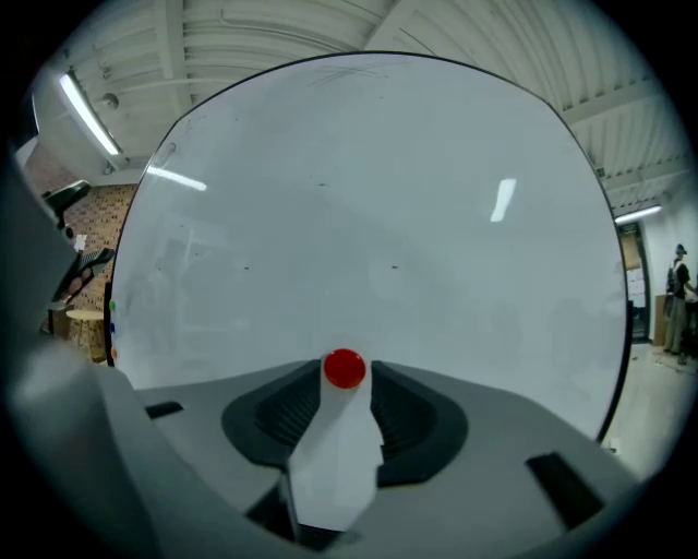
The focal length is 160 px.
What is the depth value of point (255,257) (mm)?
145 millimetres.
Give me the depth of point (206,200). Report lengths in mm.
The depth is 159 millimetres.
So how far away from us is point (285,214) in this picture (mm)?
It's 152 millimetres away.
